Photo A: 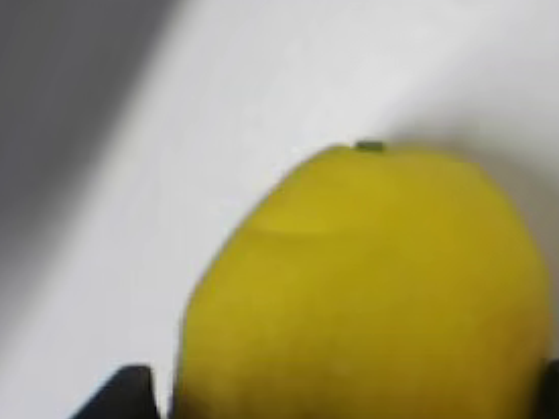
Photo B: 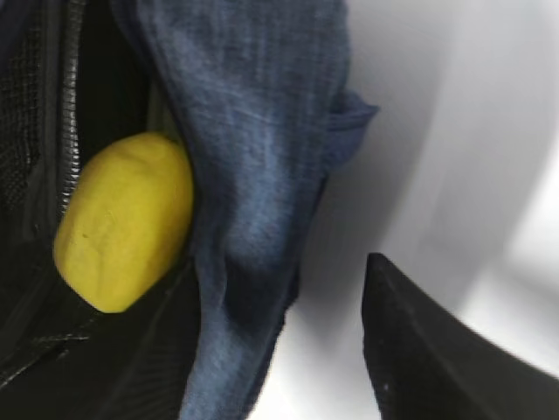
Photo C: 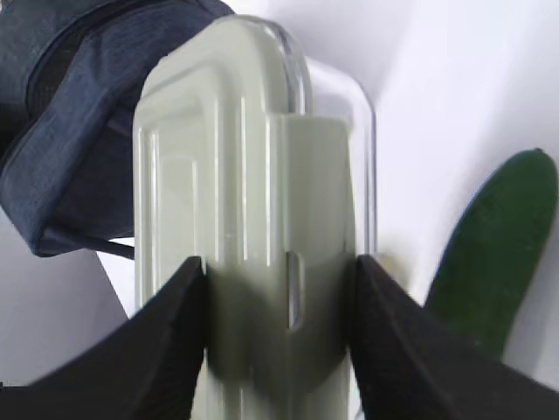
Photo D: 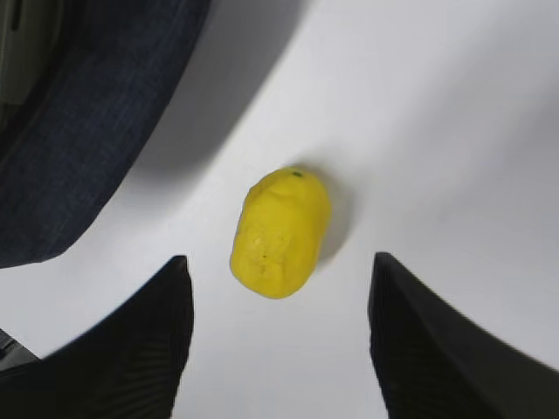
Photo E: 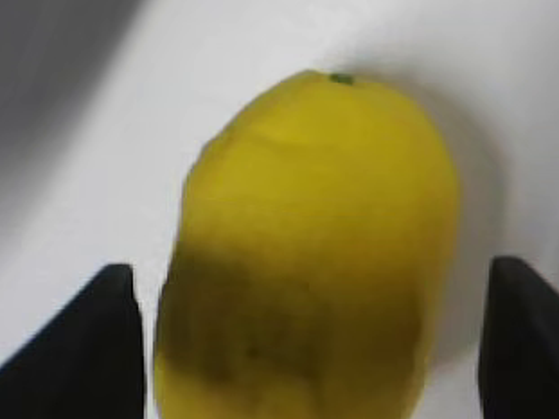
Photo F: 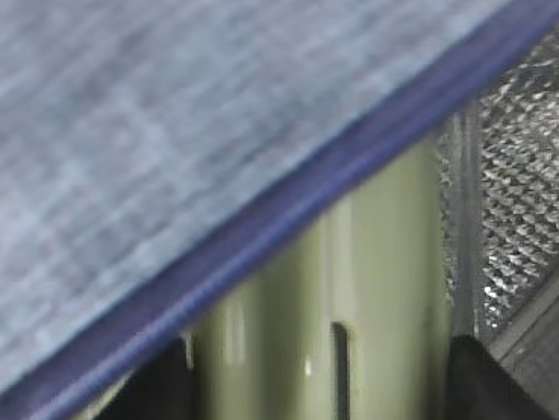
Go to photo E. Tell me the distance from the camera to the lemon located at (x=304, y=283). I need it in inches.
4.4 inches
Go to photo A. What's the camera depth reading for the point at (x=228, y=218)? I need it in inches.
6.0 inches
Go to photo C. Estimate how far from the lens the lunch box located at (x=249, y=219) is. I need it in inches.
3.8 inches
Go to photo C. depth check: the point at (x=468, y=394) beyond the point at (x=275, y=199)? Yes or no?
No
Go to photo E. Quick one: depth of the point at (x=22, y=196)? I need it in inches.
7.4 inches
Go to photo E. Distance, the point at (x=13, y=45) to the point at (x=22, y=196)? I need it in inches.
1.2 inches
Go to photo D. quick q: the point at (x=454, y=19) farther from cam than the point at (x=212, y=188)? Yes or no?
No
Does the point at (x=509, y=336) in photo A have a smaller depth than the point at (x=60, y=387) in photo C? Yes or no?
No
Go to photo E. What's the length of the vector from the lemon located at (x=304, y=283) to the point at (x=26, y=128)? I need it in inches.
3.7 inches
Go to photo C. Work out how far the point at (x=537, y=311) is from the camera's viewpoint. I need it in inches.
8.6 inches
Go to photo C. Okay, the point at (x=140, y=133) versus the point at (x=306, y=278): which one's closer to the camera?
The point at (x=306, y=278)
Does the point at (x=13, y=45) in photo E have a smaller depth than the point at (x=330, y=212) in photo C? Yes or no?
No
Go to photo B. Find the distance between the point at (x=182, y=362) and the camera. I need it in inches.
4.0 inches
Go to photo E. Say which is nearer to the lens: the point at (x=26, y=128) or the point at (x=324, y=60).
The point at (x=324, y=60)
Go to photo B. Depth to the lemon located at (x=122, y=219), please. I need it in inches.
6.6 inches
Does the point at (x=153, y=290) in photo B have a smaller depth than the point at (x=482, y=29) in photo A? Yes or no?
Yes
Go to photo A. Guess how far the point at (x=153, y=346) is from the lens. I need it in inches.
6.4 inches
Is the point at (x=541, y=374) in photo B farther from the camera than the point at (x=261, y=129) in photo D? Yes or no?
No
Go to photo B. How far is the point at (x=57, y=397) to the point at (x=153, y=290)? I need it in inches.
1.5 inches
